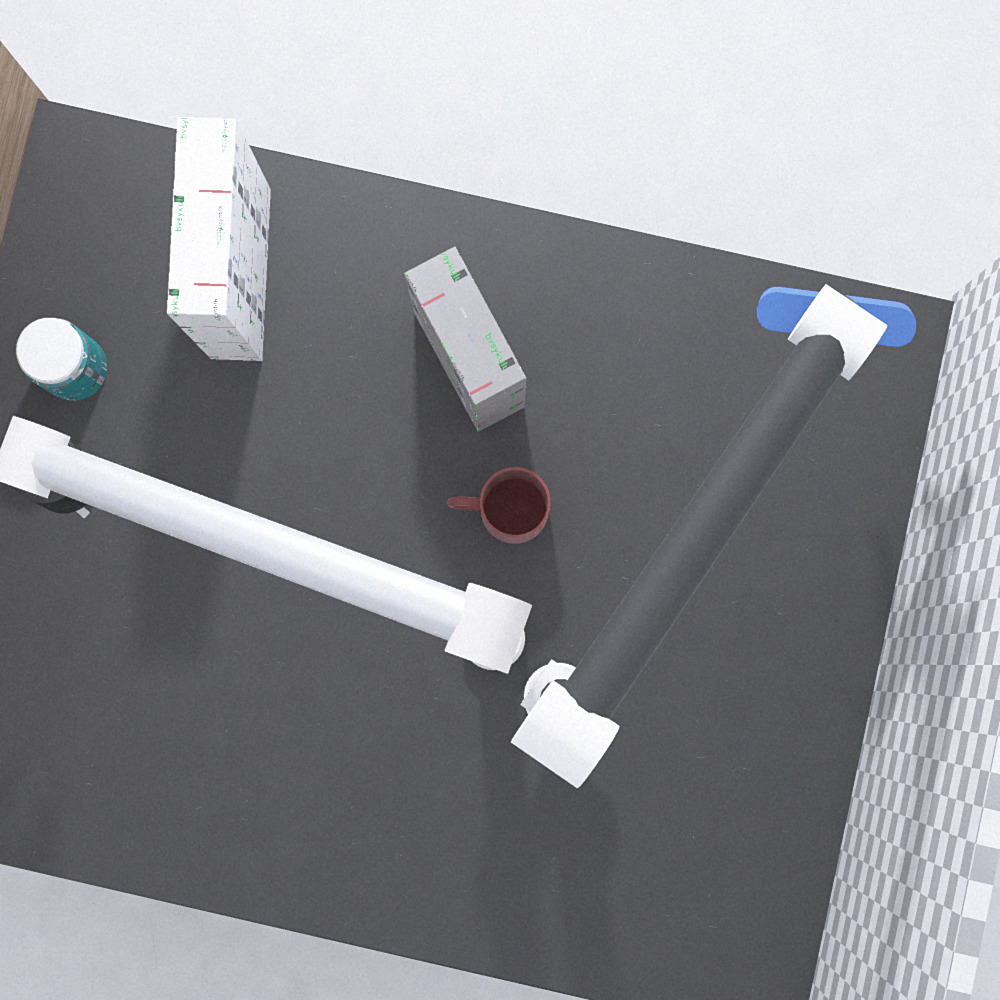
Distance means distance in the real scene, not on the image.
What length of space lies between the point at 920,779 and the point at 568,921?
48.5 centimetres

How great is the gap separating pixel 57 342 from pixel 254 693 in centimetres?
44.4

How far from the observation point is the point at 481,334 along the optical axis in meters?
1.922

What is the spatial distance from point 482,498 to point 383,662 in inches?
9.11

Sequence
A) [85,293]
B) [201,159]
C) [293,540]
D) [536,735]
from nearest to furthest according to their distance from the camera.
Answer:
[536,735], [293,540], [201,159], [85,293]

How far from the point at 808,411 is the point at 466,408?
60.7 cm

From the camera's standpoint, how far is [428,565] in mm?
2124

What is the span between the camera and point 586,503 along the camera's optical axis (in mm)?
2130

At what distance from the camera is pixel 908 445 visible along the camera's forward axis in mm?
2134

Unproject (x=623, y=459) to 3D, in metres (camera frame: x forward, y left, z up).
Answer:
(2.134, -0.140, 0.046)

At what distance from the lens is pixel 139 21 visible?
110.39 inches

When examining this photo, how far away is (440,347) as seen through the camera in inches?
78.13

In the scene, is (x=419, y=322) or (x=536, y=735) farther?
(x=419, y=322)

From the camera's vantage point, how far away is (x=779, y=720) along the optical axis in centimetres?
210.8

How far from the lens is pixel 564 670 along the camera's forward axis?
2.004 metres

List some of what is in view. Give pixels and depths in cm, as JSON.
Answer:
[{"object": "jar", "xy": [61, 359], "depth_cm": 201.8}]

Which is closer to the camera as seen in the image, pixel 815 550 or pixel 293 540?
pixel 293 540

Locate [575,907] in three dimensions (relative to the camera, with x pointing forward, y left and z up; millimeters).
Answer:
(2091, -84, -453)
